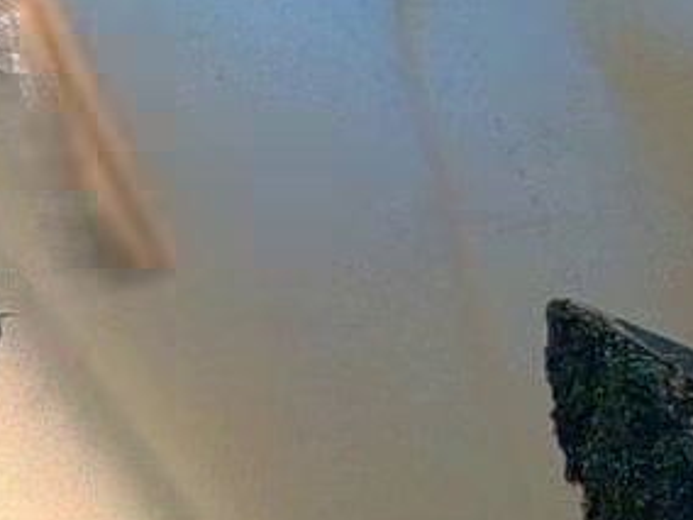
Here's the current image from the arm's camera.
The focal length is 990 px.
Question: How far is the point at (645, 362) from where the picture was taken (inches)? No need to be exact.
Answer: 4 inches.

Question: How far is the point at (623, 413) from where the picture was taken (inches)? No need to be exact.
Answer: 4 inches.

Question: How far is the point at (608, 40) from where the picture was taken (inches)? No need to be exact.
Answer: 12 inches.

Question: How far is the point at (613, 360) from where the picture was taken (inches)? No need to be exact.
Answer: 4 inches.

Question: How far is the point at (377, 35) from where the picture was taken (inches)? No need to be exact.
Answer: 14 inches.

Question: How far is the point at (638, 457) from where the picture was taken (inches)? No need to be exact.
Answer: 4 inches.

